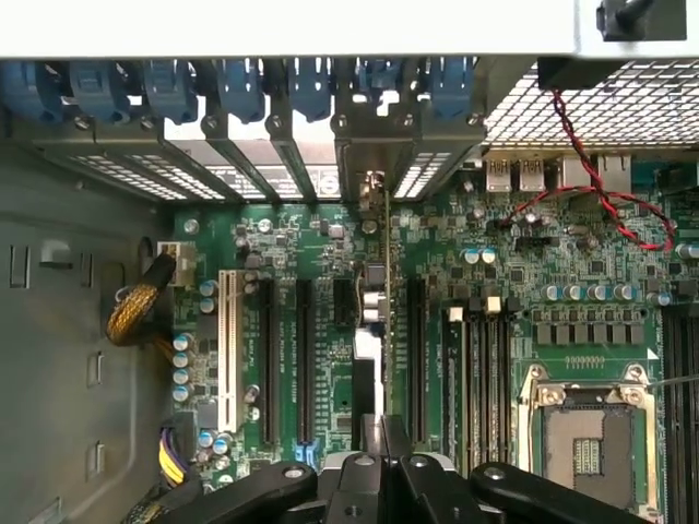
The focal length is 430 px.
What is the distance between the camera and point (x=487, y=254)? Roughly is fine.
23 cm.
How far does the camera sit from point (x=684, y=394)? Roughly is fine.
24 cm.
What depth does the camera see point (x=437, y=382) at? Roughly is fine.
24 cm.
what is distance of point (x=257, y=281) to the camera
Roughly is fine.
24 cm.
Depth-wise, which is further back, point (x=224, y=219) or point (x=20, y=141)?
Point (x=224, y=219).
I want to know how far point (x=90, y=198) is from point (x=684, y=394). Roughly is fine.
32 cm.
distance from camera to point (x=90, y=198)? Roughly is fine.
18 cm.
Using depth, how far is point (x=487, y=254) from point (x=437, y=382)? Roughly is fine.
8 cm.
